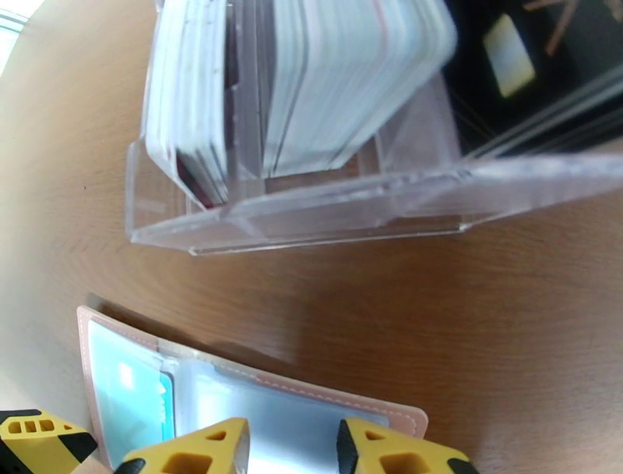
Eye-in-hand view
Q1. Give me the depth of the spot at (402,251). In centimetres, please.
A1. 9.2 cm

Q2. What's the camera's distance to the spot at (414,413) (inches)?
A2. 3.6 in

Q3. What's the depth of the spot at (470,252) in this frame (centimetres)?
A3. 8.6 cm

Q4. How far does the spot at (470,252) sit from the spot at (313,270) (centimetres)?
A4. 4.8 cm

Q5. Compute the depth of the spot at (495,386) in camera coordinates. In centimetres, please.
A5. 8.3 cm

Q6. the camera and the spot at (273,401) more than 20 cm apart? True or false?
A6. False

